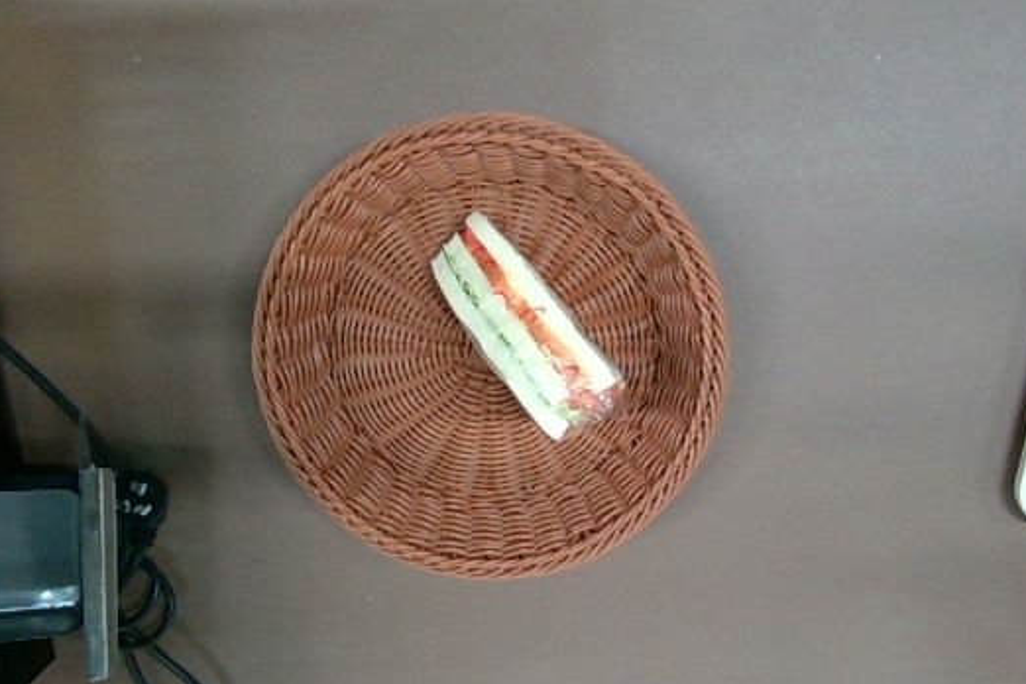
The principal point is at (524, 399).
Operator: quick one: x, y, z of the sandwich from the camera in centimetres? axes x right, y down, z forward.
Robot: [0.1, -4.1, 42.3]
